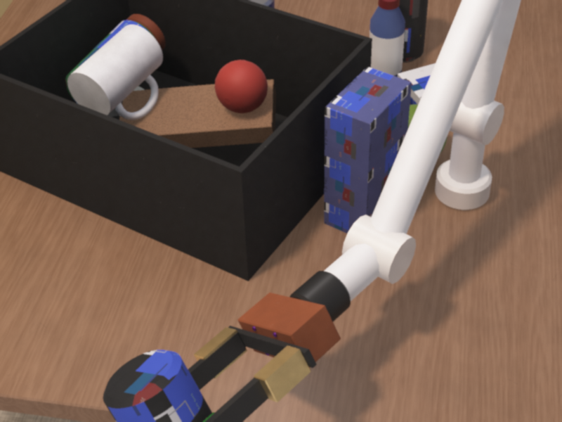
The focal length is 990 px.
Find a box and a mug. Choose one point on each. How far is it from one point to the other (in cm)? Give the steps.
Box: at (362, 144), depth ≈ 112.6 cm
Mug: at (118, 73), depth ≈ 122.4 cm
Offset across the image ≈ 30.8 cm
Depth offset = 122.4 − 112.6 = 9.8 cm
Total distance = √(offset across the image² + depth offset²) = √(30.8² + 9.8²) = 32.3 cm
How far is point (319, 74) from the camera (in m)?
1.325
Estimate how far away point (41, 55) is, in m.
1.320
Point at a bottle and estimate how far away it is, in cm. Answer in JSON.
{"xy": [387, 37], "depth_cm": 140.8}
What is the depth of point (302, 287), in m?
0.983
